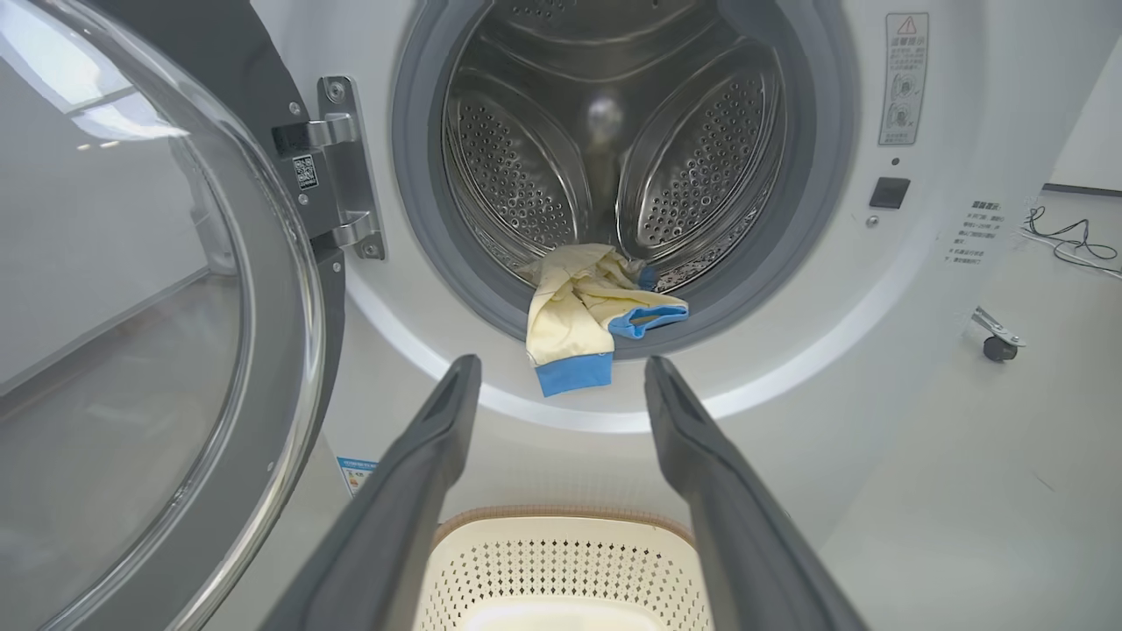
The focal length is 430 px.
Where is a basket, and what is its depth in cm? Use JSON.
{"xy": [536, 568], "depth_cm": 46.8}
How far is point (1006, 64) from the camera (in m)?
0.24
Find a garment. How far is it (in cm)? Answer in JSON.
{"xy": [590, 305], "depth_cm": 40.3}
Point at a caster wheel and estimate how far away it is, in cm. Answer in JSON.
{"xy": [999, 351], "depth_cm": 89.3}
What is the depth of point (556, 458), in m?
0.45
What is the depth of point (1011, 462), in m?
0.66
